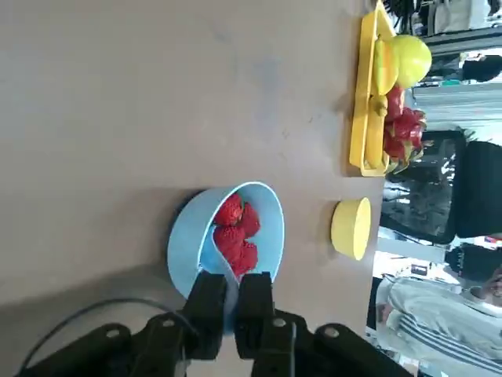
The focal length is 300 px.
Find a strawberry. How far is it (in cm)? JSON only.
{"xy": [229, 214], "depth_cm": 24.8}
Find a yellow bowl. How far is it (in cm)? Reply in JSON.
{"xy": [351, 223], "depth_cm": 52.4}
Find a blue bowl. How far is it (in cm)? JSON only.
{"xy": [192, 250], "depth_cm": 20.4}
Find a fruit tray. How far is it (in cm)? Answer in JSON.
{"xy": [370, 121], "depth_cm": 60.9}
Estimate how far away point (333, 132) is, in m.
0.523
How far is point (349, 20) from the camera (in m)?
0.530
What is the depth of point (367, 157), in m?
0.669
